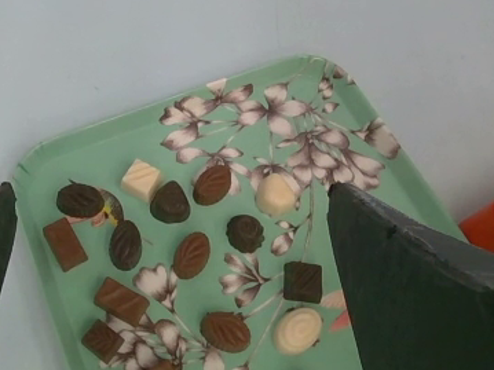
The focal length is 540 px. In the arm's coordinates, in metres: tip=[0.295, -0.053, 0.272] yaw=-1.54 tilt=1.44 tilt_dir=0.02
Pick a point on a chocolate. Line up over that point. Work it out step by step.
Chocolate: at (63, 241)
Spot straight below the gripper: (154, 357)
Gap right in the picture ≈ -0.068 m
Gap up in the picture ≈ 0.078 m
Picture right, in the arm's axes = (cos(yaw), sin(yaw)) = (cos(-1.54), sin(-1.54)) = (0.031, -1.000)
Picture up, in the arm's axes = (-sin(yaw), cos(yaw)) = (1.000, 0.031)
Move = gap right * picture right + gap up * picture up = -0.068 * (0.031, -1.000) + 0.078 * (1.000, 0.031) = (0.076, 0.070) m
Goal = tip + move = (0.295, -0.053) + (0.076, 0.070) = (0.371, 0.017) m
Length of the move = sqrt(0.076^2 + 0.070^2) = 0.103 m
Lined up to begin with (within 0.02 m)? 0.103 >= 0.02, so no
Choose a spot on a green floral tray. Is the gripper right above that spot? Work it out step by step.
Green floral tray: at (292, 117)
Spot straight below the gripper: (154, 357)
Gap right in the picture ≈ 0.118 m
Gap up in the picture ≈ 0.196 m
Picture right, in the arm's axes = (cos(yaw), sin(yaw)) = (cos(-1.54), sin(-1.54)) = (0.031, -1.000)
Picture up, in the arm's axes = (-sin(yaw), cos(yaw)) = (1.000, 0.031)
Move = gap right * picture right + gap up * picture up = 0.118 * (0.031, -1.000) + 0.196 * (1.000, 0.031) = (0.200, -0.112) m
Goal = tip + move = (0.295, -0.053) + (0.200, -0.112) = (0.495, -0.165) m
Length of the move = sqrt(0.200^2 + (-0.112)^2) = 0.229 m
Lined up (within 0.02 m)? 0.229 >= 0.02, so no
